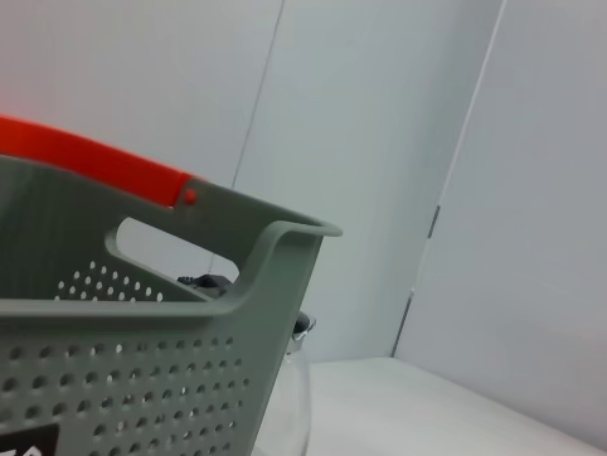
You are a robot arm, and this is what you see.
The depth of the spot at pixel (411, 20) exceeds that of the spot at pixel (73, 106) by 28.8 cm.
The distance from the camera to the spot at pixel (601, 19) comes out to 89.7 cm.
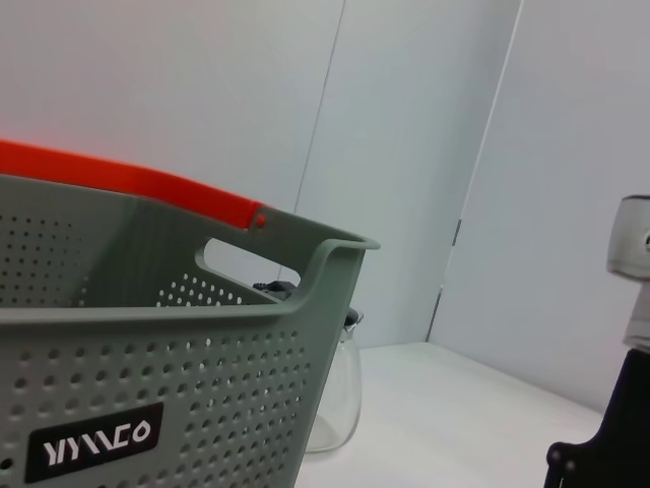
The depth of the spot at pixel (454, 109) exceeds that of the spot at pixel (223, 89) by 30.7 cm.
The distance from the camera to the spot at pixel (627, 81) comes out to 85.2 cm.
